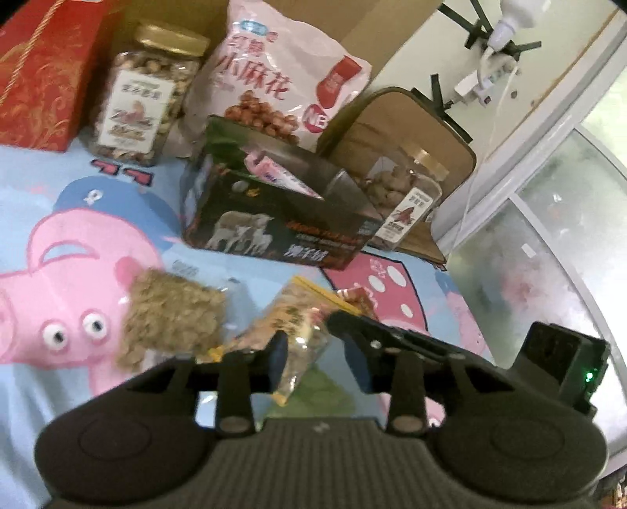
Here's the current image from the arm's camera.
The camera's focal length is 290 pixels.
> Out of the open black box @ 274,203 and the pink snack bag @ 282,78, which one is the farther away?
pink snack bag
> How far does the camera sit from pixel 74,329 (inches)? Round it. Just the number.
5
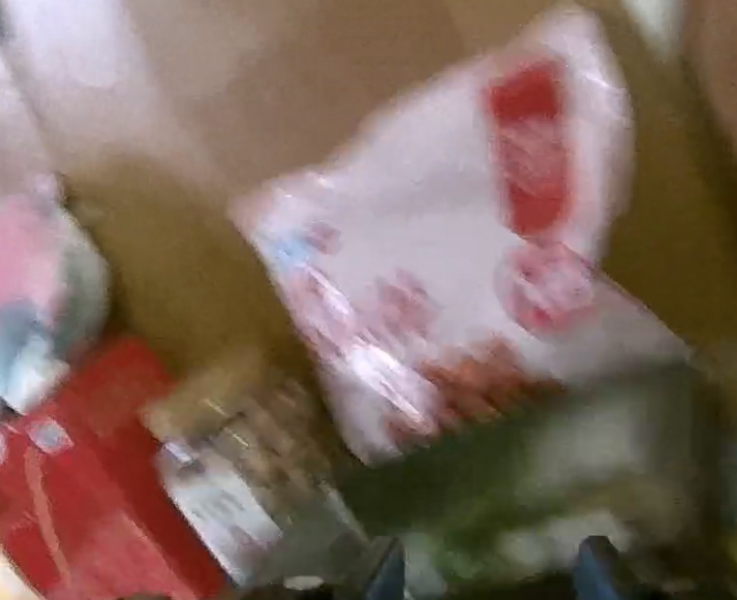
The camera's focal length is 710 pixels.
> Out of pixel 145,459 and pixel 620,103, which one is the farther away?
pixel 145,459
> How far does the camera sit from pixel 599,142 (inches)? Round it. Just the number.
13
